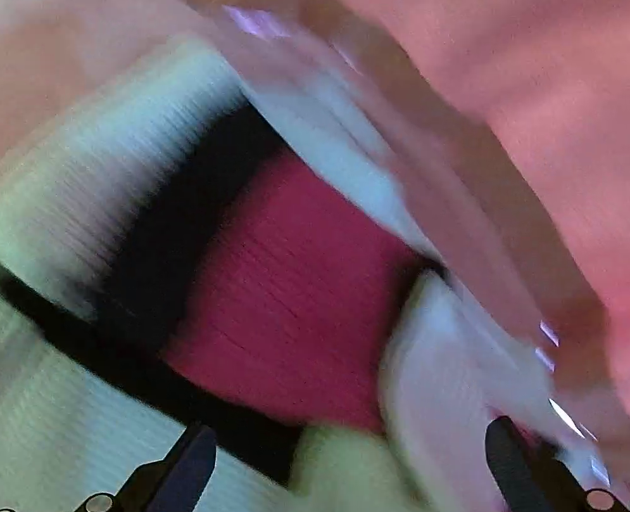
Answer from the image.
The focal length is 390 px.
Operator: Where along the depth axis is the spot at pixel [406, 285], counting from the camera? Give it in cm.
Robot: The spot at pixel [406, 285] lies at roughly 22.2 cm from the camera.
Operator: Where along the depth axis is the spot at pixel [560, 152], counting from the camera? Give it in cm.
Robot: The spot at pixel [560, 152] lies at roughly 24.7 cm from the camera.
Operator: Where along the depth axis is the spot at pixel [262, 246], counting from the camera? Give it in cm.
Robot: The spot at pixel [262, 246] lies at roughly 18.3 cm from the camera.
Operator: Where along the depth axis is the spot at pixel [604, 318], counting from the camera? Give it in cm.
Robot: The spot at pixel [604, 318] lies at roughly 30.6 cm from the camera.
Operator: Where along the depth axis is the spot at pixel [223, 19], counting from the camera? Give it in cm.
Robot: The spot at pixel [223, 19] lies at roughly 24.3 cm from the camera.
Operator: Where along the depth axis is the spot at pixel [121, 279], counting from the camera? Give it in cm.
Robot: The spot at pixel [121, 279] lies at roughly 13.7 cm from the camera.
